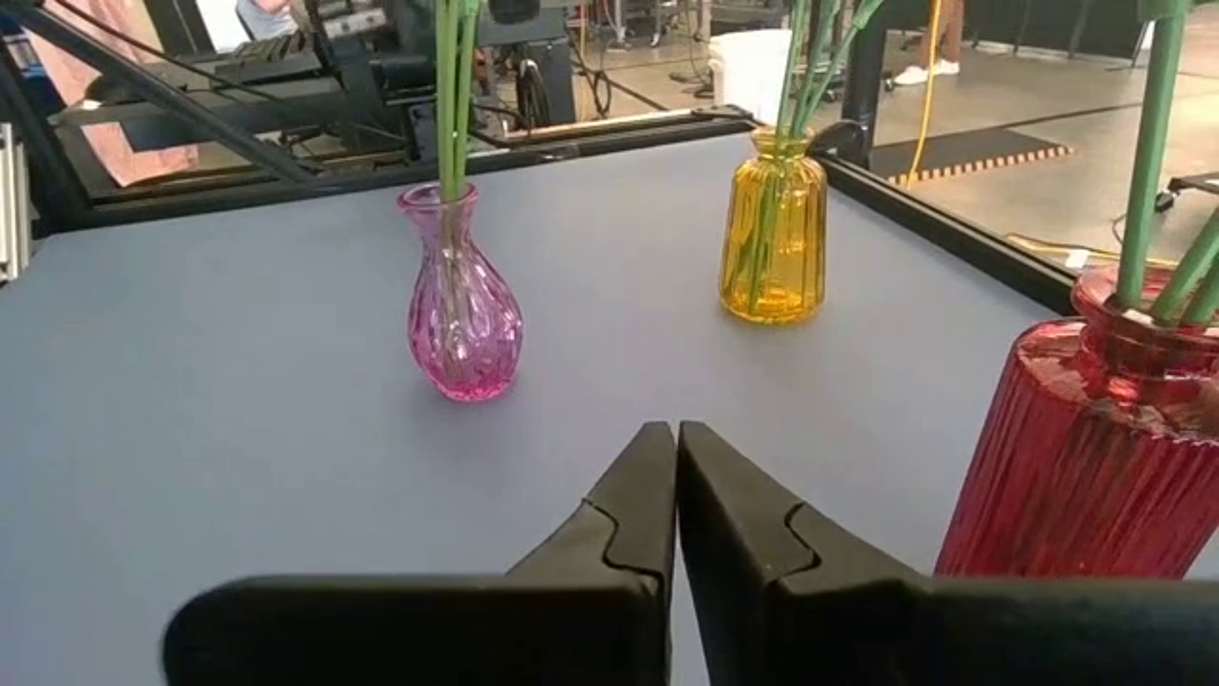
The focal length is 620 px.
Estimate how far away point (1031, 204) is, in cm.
264.1
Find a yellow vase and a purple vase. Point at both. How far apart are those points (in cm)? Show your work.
Yellow vase: at (772, 267), depth ~ 37.3 cm
Purple vase: at (463, 322), depth ~ 30.9 cm
Gap in the image plane ~ 17.4 cm
Depth gap = 37.3 - 30.9 = 6.4 cm
Distance = sqrt(gap in the image plane**2 + depth gap**2) = sqrt(17.4**2 + 6.4**2) = 18.5 cm
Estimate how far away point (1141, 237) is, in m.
0.141
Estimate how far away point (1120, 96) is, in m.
3.713
